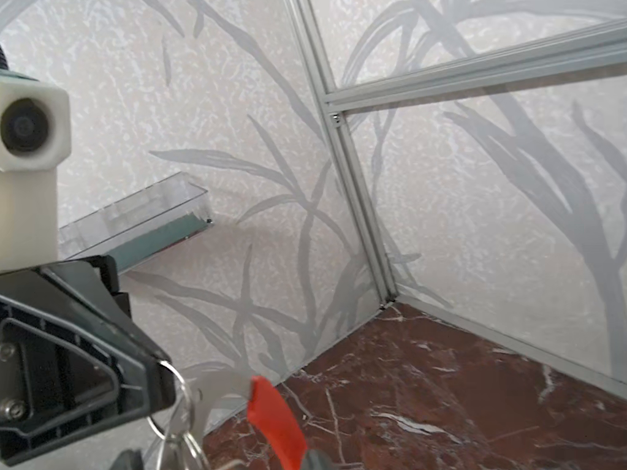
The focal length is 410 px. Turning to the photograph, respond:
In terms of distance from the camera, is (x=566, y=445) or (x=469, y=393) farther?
(x=469, y=393)

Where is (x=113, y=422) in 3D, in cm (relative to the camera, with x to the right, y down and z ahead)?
(-6.2, 5.5, 11.8)

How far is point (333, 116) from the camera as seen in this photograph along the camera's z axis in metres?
0.794

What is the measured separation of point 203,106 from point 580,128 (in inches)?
19.77

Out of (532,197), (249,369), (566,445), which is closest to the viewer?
(566,445)

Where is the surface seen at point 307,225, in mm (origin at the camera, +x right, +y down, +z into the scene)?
(-19, -17, 836)

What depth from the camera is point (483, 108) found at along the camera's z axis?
0.591 m

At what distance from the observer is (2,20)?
0.505 metres

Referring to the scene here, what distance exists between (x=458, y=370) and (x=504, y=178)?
0.270 metres

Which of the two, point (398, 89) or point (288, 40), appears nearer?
point (398, 89)

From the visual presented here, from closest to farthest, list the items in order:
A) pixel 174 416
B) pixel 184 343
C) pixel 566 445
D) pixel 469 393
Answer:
1. pixel 174 416
2. pixel 566 445
3. pixel 469 393
4. pixel 184 343

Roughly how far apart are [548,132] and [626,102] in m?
0.075

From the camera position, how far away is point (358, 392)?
69.4cm

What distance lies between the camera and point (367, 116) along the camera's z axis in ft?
2.485

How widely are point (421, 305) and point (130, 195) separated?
57.2 cm

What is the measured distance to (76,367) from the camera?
147mm

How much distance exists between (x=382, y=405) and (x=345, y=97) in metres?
0.470

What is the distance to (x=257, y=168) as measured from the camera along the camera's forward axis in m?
0.758

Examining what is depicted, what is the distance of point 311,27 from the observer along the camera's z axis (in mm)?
744

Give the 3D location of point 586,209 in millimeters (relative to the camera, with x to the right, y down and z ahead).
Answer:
(299, -28, 559)

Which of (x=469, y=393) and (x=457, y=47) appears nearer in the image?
(x=457, y=47)

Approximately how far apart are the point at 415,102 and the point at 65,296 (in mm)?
616

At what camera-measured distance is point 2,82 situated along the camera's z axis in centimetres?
12.2
